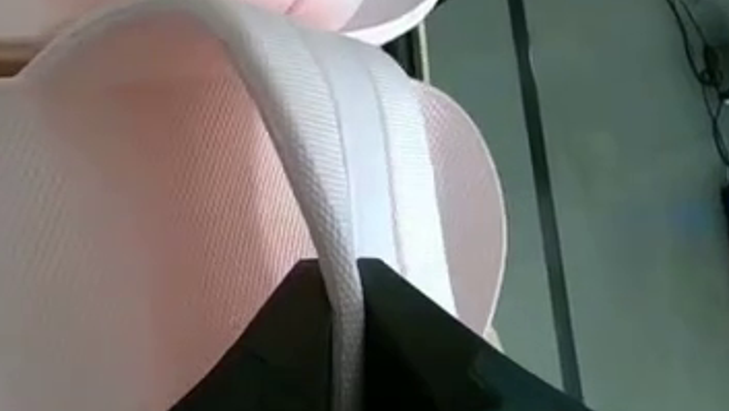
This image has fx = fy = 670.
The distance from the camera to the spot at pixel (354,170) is 0.11 m.
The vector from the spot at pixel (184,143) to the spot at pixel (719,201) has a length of 2.97 m.
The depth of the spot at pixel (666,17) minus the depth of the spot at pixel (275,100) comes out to 2.86 m.
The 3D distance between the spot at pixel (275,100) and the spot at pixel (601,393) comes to 2.10 m.
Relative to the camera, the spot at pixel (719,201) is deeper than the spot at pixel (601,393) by 0.76 m.
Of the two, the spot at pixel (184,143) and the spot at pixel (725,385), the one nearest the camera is the spot at pixel (184,143).
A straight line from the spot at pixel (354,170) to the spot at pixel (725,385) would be 2.66 m long.
